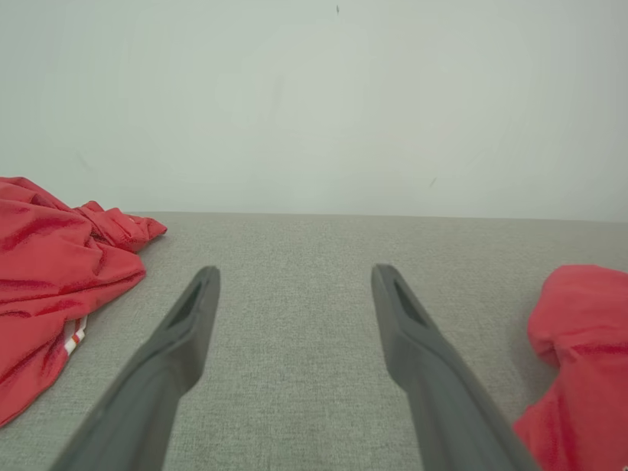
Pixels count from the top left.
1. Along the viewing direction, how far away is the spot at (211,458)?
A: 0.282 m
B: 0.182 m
B
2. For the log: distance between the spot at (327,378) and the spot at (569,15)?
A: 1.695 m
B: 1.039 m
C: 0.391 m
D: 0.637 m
D
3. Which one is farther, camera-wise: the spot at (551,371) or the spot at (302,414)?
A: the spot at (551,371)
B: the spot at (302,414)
A
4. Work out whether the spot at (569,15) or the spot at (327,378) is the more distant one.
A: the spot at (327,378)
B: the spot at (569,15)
B
